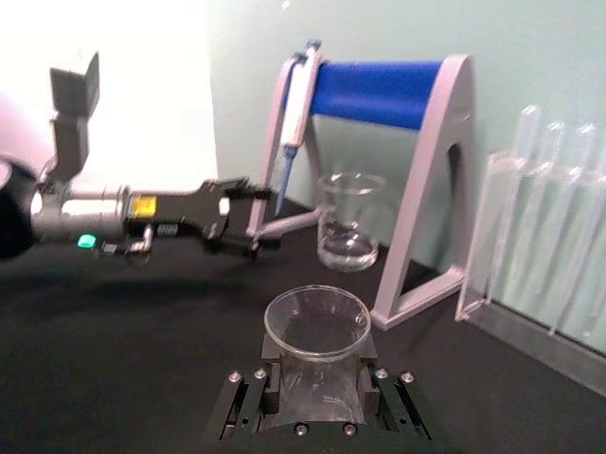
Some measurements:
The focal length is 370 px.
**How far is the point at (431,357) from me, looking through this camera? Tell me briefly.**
Estimated at 36.2 cm.

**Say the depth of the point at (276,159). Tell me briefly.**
Somewhere near 56.6 cm.

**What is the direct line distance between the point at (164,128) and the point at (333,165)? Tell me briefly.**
Somewhere around 58.4 cm.

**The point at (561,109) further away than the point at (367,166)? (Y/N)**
N

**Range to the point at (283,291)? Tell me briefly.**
Somewhere near 46.7 cm.

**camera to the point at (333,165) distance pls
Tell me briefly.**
Roughly 67.1 cm.

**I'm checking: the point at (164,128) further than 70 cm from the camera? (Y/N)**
Y

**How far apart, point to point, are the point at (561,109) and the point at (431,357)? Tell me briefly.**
Close to 27.2 cm.

